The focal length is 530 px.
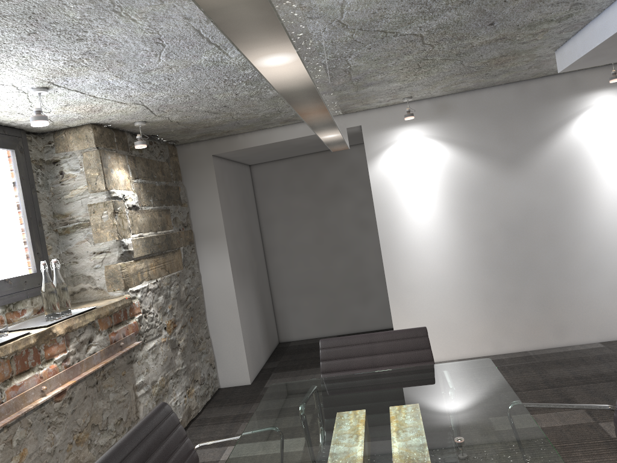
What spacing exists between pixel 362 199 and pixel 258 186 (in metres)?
1.16

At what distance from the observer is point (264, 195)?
5.92 meters

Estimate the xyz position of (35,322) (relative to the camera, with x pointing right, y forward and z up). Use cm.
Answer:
(-137, 268, -46)

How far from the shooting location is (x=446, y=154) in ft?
14.2

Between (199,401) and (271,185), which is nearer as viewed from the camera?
(199,401)

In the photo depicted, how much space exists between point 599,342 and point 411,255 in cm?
162

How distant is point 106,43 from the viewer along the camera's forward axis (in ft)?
6.61

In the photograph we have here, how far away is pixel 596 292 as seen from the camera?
13.9 ft

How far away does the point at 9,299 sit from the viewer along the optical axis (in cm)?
280

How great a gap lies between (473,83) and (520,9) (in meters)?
1.62

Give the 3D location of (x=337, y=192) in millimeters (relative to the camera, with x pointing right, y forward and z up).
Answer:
(318, 5820, 423)

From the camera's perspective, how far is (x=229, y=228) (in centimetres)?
475

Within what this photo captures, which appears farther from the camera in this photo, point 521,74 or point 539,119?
point 539,119

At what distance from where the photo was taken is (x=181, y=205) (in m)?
4.46

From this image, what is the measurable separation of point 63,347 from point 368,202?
3.80m

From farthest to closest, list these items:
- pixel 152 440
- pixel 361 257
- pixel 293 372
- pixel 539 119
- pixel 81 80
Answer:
1. pixel 361 257
2. pixel 293 372
3. pixel 539 119
4. pixel 81 80
5. pixel 152 440

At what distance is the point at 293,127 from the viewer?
176 inches

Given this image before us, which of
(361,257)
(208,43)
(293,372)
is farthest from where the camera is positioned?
(361,257)

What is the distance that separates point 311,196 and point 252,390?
7.44 ft

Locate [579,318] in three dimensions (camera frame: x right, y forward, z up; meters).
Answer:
(2.17, 4.27, -0.69)

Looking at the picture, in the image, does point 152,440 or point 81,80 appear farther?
point 81,80

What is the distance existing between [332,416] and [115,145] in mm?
2445

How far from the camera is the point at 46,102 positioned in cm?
267
